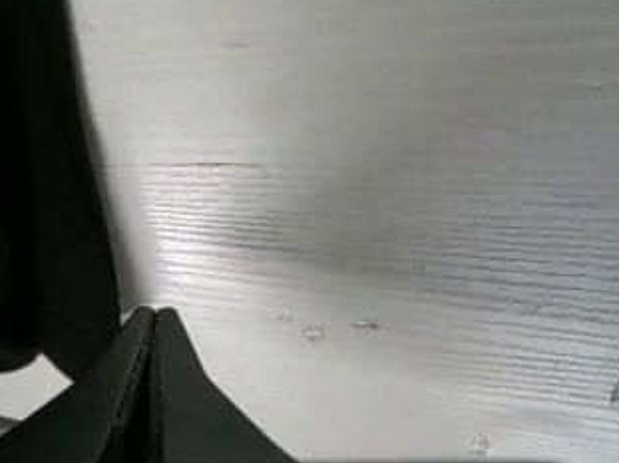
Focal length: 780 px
1. What's the camera's distance to the spot at pixel (158, 90)?
1) 5.1 centimetres
2) 8.3 centimetres
3) 3.2 centimetres
4) 13.4 centimetres
4
2. hey which is further back, the spot at pixel (552, 64) or the spot at pixel (34, 249)
1) the spot at pixel (552, 64)
2) the spot at pixel (34, 249)
2
3. Determine whether the spot at pixel (416, 261) is positioned at a distance of less than 9.7 centimetres from the camera.
1) No
2) Yes
1
4. The spot at pixel (381, 456) vs the spot at pixel (20, 382): is the first one farther from the camera?
1) Yes
2) No
2
5. I want to know how far the spot at pixel (508, 169) is from the camera.
1) 27.2 centimetres
2) 12.7 centimetres
3) 5.9 centimetres
2
